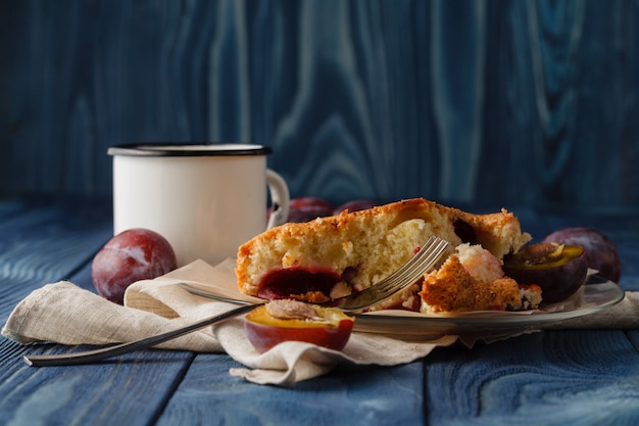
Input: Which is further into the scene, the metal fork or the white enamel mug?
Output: the white enamel mug
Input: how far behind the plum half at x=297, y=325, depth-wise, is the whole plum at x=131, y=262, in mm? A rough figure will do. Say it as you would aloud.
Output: one hundred twenty-one millimetres
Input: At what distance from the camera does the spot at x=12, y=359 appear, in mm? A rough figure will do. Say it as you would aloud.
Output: five hundred ninety-two millimetres
